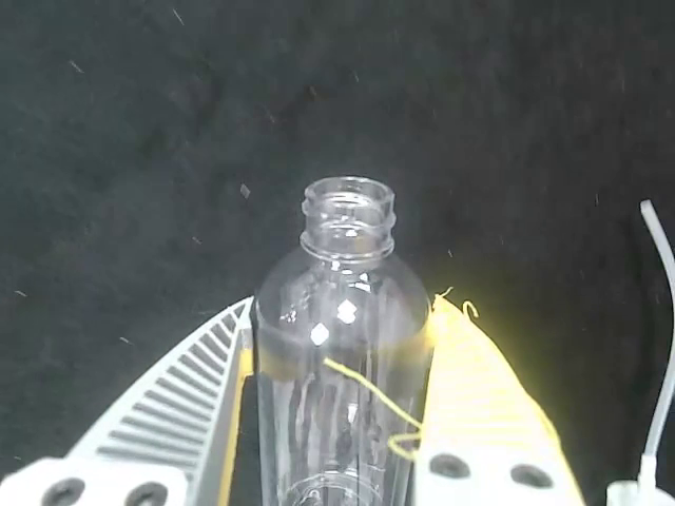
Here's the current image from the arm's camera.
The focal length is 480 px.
In terms of distance from the camera, does the point at <670, 60> exceed the point at <247, 335>?

Yes.

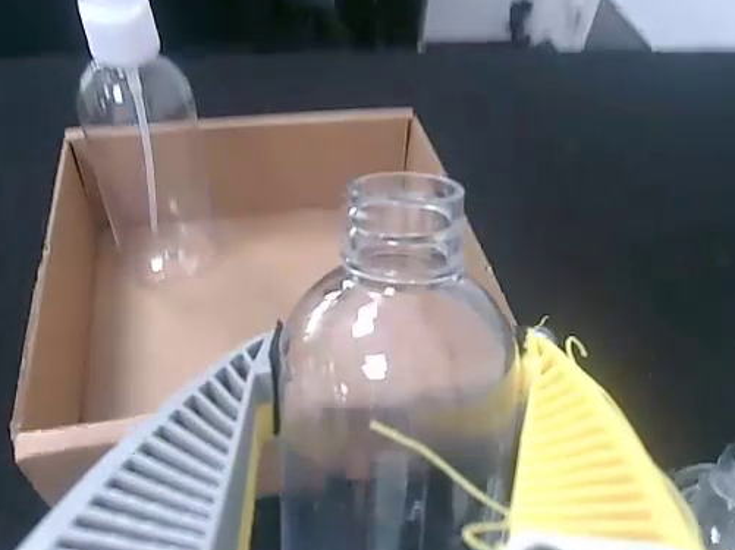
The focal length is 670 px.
In terms of distance from the camera, does the point at <630, 299> exceed the point at <5, 424>?

Yes.

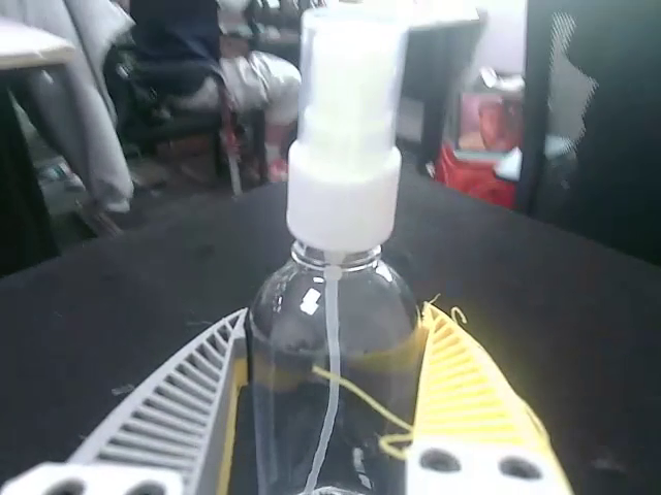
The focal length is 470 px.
In terms of distance from the camera, does the capped bottle at <333, 361> exceed the point at <50, 67>?

No.

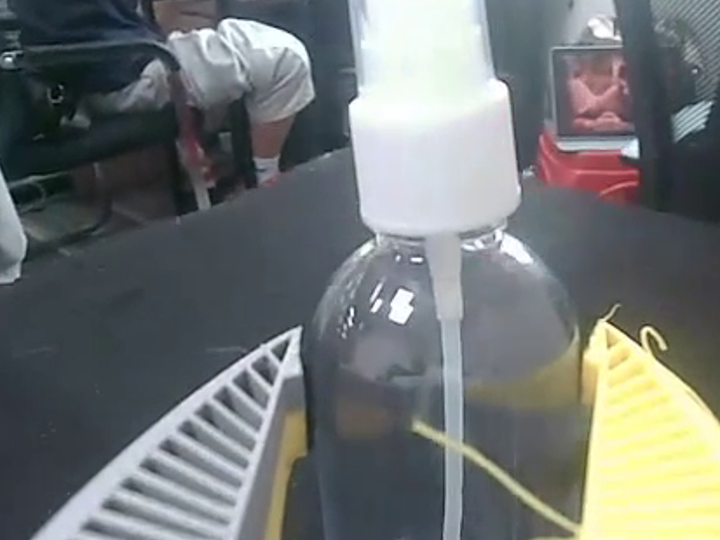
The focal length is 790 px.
In terms of distance from the camera, does the point at <605, 284> exceed the capped bottle at <433, 389>?

Yes.

